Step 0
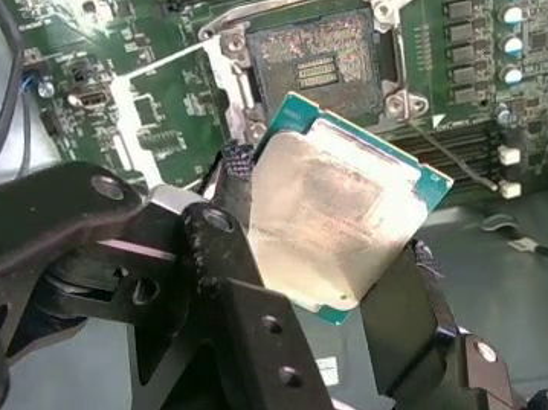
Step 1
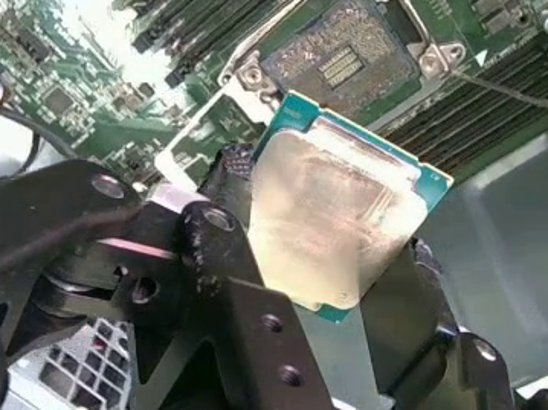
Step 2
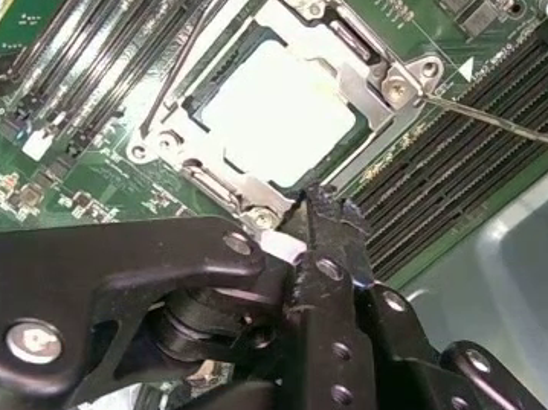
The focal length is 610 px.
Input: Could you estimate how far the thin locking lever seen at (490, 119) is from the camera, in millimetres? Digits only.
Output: 211
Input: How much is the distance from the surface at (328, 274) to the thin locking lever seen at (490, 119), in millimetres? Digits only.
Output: 121
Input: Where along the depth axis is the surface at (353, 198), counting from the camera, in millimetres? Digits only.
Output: 235
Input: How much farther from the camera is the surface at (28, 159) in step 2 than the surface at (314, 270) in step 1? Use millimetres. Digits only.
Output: 82
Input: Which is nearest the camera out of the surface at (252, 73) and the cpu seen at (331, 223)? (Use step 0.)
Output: cpu seen at (331, 223)
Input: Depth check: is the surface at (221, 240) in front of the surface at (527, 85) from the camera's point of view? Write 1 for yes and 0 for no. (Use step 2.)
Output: 1
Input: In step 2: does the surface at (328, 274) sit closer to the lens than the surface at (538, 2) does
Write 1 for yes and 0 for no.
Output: 1
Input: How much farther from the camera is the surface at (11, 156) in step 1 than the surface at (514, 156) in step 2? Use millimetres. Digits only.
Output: 114
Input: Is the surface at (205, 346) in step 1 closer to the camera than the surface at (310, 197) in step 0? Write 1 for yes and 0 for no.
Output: 1
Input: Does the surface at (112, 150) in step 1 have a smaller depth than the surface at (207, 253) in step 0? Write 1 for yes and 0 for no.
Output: 0
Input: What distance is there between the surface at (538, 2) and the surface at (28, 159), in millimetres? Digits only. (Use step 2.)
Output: 189
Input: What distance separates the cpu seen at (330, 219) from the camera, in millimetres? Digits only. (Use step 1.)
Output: 145
